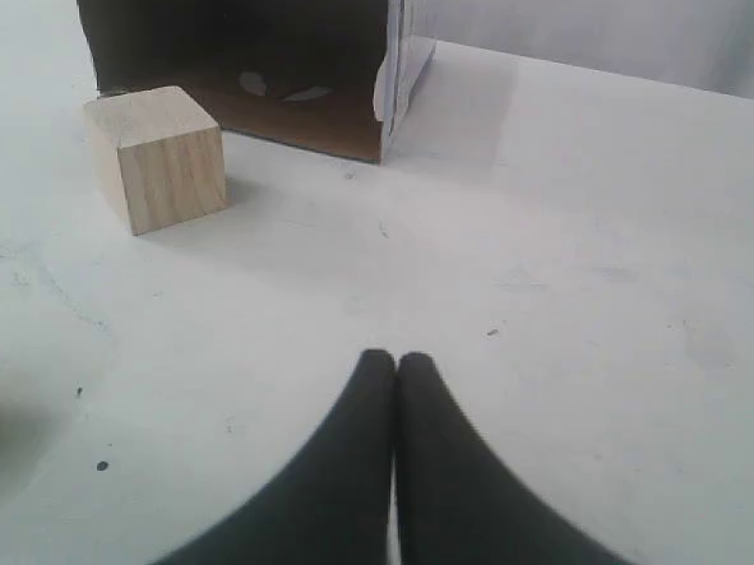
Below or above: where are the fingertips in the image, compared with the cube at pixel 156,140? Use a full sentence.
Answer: In the image, the fingertips are below the cube at pixel 156,140.
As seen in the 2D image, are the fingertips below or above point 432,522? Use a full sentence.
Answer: The fingertips appear above point 432,522 in the 2D image.
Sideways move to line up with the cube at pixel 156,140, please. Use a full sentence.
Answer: Measured left/right from the fingertips, the cube at pixel 156,140 sits 5.1 inches to the left.
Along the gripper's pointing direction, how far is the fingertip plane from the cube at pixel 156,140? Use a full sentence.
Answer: To be level with the cube at pixel 156,140, the gripper must still advance 9.7 inches.
